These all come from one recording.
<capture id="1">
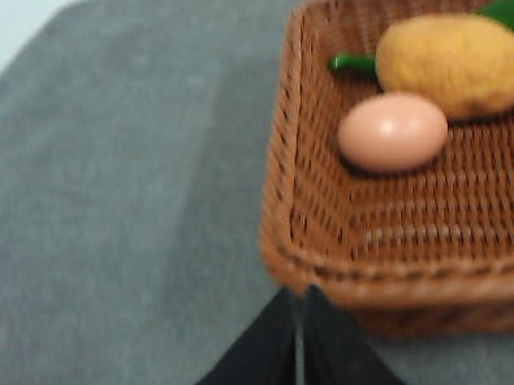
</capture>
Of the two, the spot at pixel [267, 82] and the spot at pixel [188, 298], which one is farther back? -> the spot at pixel [267, 82]
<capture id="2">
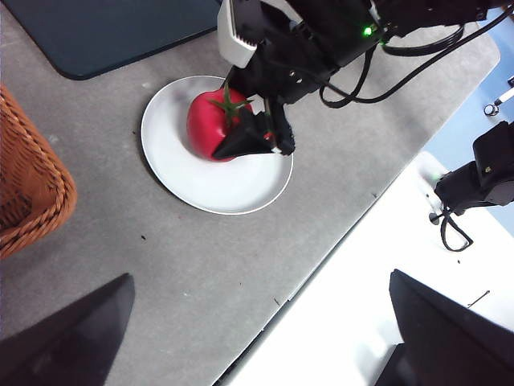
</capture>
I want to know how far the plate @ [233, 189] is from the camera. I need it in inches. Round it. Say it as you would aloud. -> seventeen inches
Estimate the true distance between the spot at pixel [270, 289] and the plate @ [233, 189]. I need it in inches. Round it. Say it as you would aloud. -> five inches
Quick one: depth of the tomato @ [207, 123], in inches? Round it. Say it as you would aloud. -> fifteen inches
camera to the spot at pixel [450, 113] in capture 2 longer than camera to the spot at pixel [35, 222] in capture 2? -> yes
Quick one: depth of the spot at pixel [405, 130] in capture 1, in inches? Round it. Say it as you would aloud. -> twelve inches
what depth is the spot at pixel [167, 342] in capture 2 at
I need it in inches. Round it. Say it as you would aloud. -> fourteen inches
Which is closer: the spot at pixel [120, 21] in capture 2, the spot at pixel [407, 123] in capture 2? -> the spot at pixel [120, 21] in capture 2
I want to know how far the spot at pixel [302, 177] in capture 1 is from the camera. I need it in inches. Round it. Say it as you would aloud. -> ten inches
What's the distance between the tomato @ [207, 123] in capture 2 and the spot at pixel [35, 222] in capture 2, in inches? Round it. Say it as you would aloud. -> seven inches
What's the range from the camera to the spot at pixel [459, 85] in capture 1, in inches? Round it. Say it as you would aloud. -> thirteen inches
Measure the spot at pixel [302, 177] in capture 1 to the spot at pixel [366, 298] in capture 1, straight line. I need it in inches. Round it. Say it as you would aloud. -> three inches
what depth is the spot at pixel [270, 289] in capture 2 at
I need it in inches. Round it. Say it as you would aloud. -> sixteen inches
